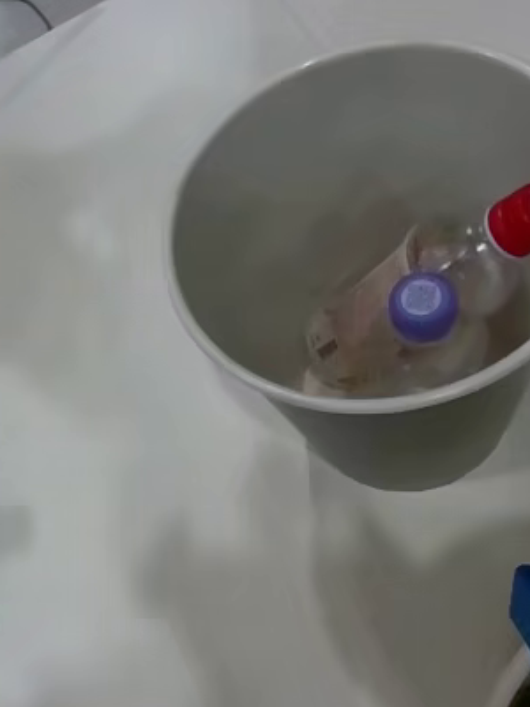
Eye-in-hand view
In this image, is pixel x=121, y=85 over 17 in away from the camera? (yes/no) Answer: yes
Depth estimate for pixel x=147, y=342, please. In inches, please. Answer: approximately 23.6 in
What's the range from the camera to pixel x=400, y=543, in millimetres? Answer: approximately 478 mm
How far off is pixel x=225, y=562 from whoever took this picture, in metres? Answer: approximately 0.500 m
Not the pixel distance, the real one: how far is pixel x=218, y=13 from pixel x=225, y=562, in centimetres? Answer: approximately 57.3 cm
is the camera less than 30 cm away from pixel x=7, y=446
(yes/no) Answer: no
